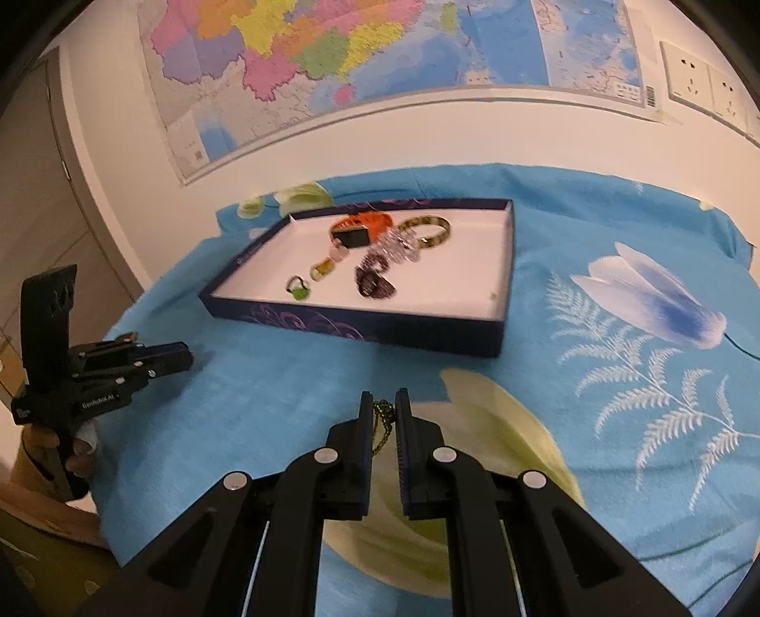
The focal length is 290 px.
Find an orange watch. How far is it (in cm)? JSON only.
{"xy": [357, 230], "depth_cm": 29.1}
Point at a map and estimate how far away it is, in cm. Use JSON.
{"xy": [236, 97], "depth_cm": 34.7}
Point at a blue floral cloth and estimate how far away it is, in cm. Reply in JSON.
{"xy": [613, 354], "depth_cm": 14.2}
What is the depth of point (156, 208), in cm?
65.9
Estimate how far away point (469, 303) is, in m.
0.208
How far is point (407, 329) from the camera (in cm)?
17.7
